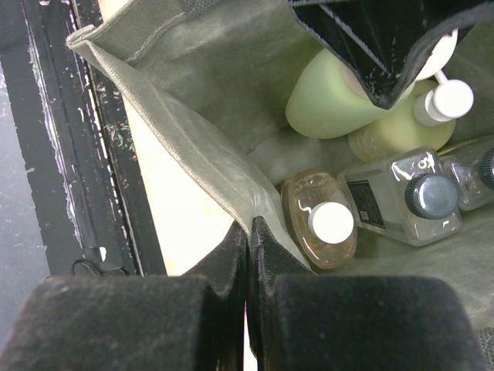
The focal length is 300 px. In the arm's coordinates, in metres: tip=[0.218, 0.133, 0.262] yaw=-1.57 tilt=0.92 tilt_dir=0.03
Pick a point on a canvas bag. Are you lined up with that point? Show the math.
Canvas bag: pixel (208, 69)
Where the gripper would land if lowered vertically: (259, 205)
Error right in the picture ~ -0.029 m
Error up in the picture ~ 0.096 m
Picture right, in the arm's axes = (cos(yaw), sin(yaw)) = (cos(-1.57), sin(-1.57)) = (0.001, -1.000)
Picture up, in the arm's axes = (-sin(yaw), cos(yaw)) = (1.000, 0.001)
Move = error right * picture right + error up * picture up = -0.029 * (0.001, -1.000) + 0.096 * (1.000, 0.001) = (0.096, 0.029) m
New position = tip + move = (0.218, 0.133) + (0.096, 0.029) = (0.314, 0.162) m
Distance to move = sqrt(0.096**2 + 0.029**2) = 0.100 m
Lined up (within 0.02 m)? 0.100 >= 0.02, so no
